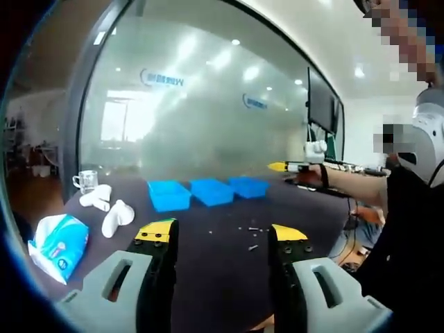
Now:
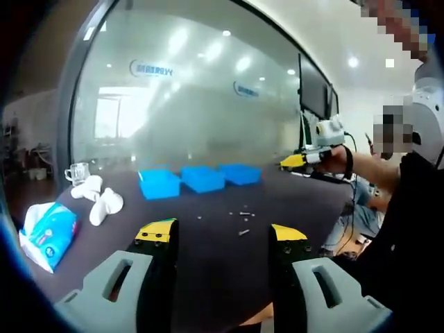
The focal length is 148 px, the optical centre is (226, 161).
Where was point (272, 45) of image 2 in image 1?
[280, 55]
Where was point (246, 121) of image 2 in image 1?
[254, 132]
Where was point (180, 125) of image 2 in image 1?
[188, 135]
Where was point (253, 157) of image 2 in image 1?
[259, 168]
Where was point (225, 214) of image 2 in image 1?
[235, 229]
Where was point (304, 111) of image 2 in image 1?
[311, 124]
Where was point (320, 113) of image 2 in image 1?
[327, 126]
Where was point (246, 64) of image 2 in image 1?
[254, 73]
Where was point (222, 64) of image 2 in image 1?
[231, 74]
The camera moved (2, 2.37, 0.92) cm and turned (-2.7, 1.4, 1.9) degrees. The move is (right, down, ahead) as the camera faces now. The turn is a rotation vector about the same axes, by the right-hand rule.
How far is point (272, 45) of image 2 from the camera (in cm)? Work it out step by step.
In image 1: (280, 55)
Lens distortion: too large to triangulate
Depth ~ 104.4 cm
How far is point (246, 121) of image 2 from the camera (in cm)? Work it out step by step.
In image 1: (254, 132)
Lens distortion: small
Corrected for the turn = (254, 132) rotated by (2.7, -1.4, -1.9) degrees = (249, 124)
Parallax in x = 249 - 246 = 3 px, too small to triangulate
Depth ~ 98.1 cm
